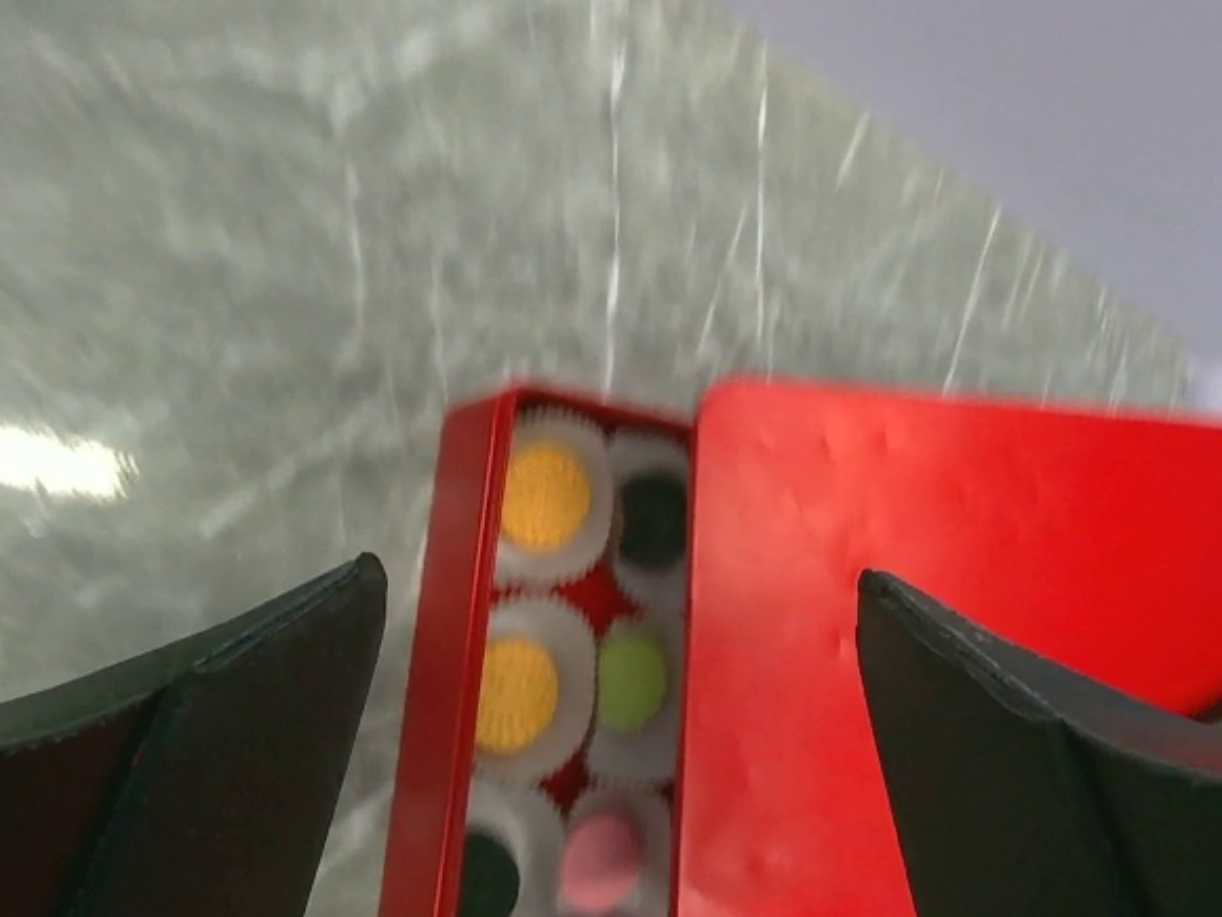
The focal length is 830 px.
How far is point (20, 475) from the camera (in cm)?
27.1
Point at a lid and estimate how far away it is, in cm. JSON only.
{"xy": [1096, 538], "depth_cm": 26.6}
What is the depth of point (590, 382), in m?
0.401
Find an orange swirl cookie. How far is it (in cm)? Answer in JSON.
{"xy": [548, 490], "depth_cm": 36.6}
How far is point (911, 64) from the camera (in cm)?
48.7
